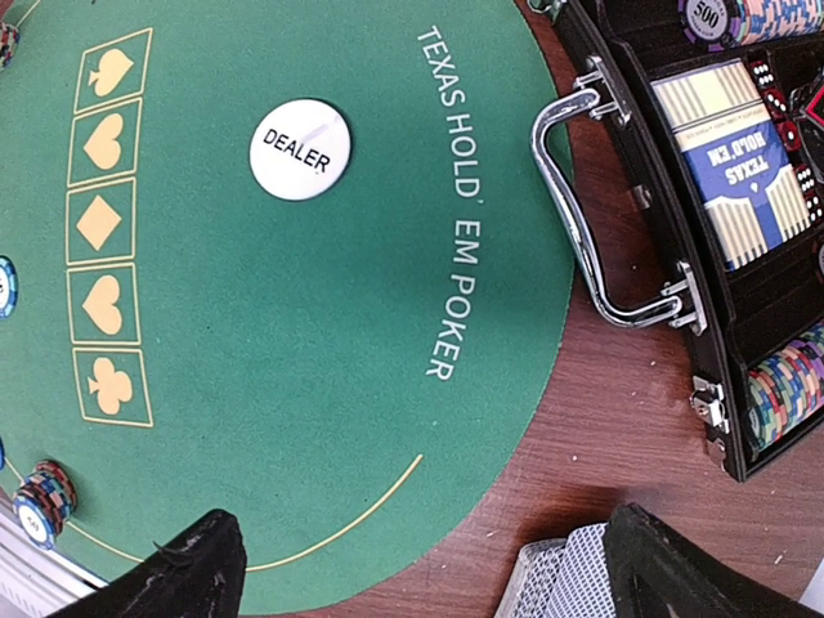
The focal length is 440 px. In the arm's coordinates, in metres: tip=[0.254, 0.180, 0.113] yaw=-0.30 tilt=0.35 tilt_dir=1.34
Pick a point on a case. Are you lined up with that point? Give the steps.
Case: pixel (786, 292)
Spot straight below the gripper: (429, 412)
Offset right in the image ≈ 0.195 m
Offset up in the image ≈ 0.052 m
Image right, in the arm's axes = (cos(yaw), sin(yaw)) = (cos(-0.30), sin(-0.30)) = (0.955, -0.296)
Image up, in the arm's axes = (-sin(yaw), cos(yaw)) = (0.296, 0.955)
Move = offset right · image right + offset up · image up = 0.195 · (0.955, -0.296) + 0.052 · (0.296, 0.955) = (0.202, -0.008) m
Goal = tip + move = (0.254, 0.180) + (0.202, -0.008) = (0.456, 0.172) m
Length of the move = √(0.202² + (-0.008)²) = 0.202 m
Lined up (within 0.02 m)? 0.202 ≥ 0.02, so no
